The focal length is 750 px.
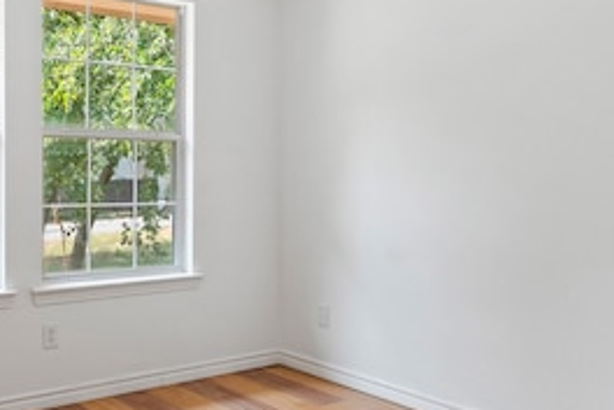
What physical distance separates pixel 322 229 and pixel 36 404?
1.83 m

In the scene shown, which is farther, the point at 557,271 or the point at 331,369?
the point at 331,369

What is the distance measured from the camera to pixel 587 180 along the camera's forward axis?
3.25m

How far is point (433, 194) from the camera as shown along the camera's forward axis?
149 inches

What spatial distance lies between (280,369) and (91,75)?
2057 mm

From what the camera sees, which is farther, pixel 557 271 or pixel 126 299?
pixel 126 299

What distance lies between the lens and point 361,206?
416 cm

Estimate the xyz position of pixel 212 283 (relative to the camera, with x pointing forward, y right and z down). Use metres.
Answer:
(4.36, -0.56, 0.45)

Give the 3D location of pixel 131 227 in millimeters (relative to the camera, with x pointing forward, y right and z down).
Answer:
(4106, -989, 122)

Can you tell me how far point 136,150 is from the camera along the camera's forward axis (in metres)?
4.10

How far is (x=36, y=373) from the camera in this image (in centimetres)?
360

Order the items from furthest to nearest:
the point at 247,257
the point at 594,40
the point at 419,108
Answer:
1. the point at 247,257
2. the point at 419,108
3. the point at 594,40

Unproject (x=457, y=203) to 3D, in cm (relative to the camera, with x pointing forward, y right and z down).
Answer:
(370, 68, -1)

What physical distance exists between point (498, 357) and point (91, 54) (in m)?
2.49

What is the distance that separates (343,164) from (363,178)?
0.18 metres

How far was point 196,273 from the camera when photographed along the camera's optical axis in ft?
14.0

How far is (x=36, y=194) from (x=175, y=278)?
95cm

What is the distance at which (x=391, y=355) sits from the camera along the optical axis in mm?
4030

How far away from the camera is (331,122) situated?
4.31 m

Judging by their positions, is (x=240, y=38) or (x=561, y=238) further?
(x=240, y=38)

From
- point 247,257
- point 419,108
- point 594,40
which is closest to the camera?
point 594,40

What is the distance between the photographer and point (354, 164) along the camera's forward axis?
165 inches

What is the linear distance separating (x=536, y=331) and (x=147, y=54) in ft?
7.92
